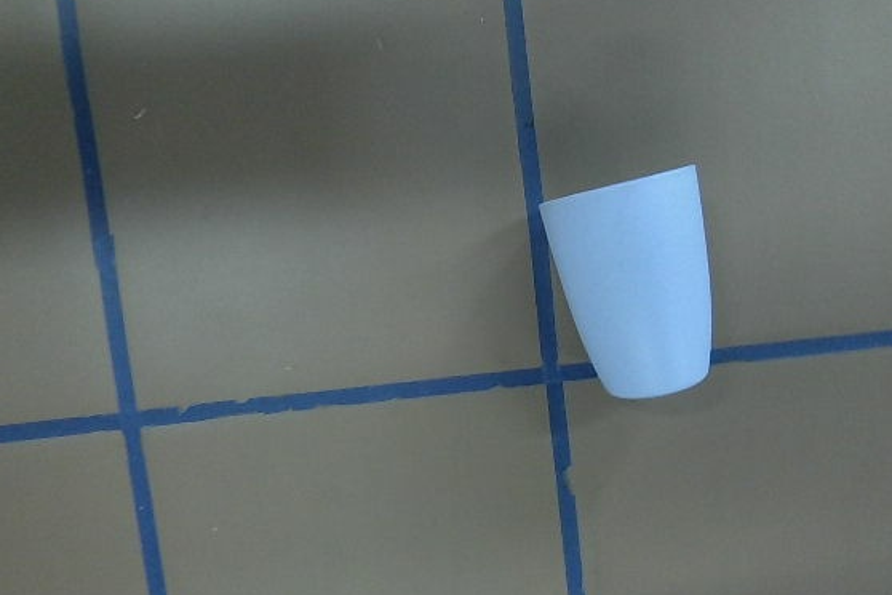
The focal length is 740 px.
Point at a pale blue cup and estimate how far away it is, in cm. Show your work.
Pixel: (627, 240)
Edge pixels: (617, 185), (669, 393)
Size in pixels = sqrt((669 - 617)**2 + (393 - 185)**2) = 214 px
True size ~ 10.5 cm
Distance from the camera = focal length * true size / size in pixels = 740 * 10.5 / 214 = 36.3 cm
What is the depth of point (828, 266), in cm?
41.8
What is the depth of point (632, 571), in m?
0.428
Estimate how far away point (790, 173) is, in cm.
41.4
